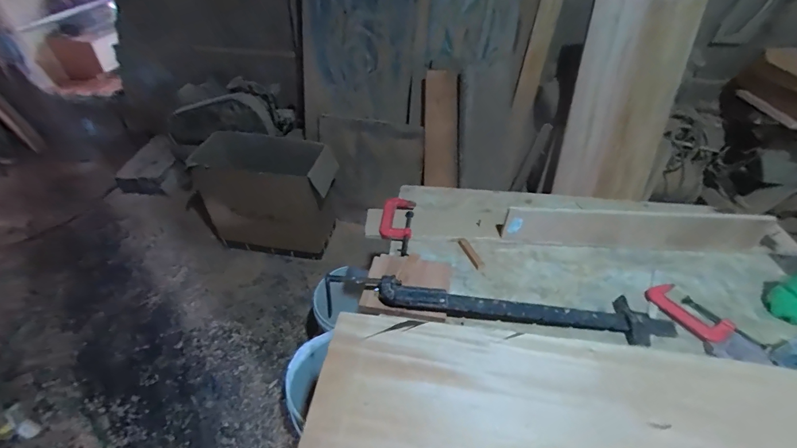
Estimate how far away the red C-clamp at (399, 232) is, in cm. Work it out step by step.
Edge pixels: (411, 200), (401, 255)
Actual size ≈ 16.0 cm
Size in pixels = √((411 - 401)² + (255 - 200)²) = 56 px
Focal length ≈ 380 px
Distance from the camera = focal length · actual size / size in pixels = 380 · 16.0 / 56 = 108.6 cm
